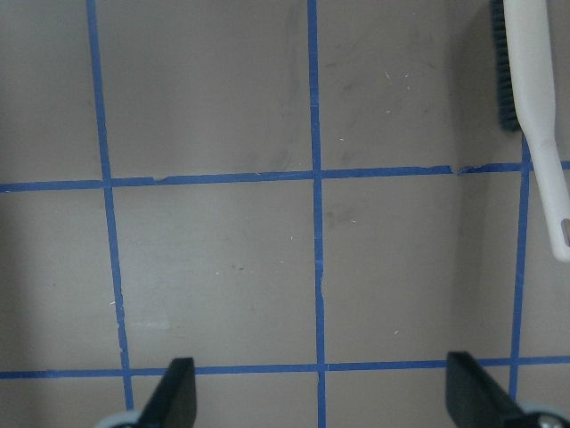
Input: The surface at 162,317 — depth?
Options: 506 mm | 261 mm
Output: 506 mm
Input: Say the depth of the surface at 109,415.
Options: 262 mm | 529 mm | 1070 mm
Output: 529 mm
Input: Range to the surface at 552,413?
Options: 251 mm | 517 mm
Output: 517 mm
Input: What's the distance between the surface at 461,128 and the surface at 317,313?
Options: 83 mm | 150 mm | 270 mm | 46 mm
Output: 270 mm
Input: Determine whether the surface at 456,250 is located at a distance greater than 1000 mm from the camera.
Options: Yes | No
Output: No
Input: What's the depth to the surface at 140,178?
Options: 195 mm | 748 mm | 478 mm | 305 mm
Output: 478 mm
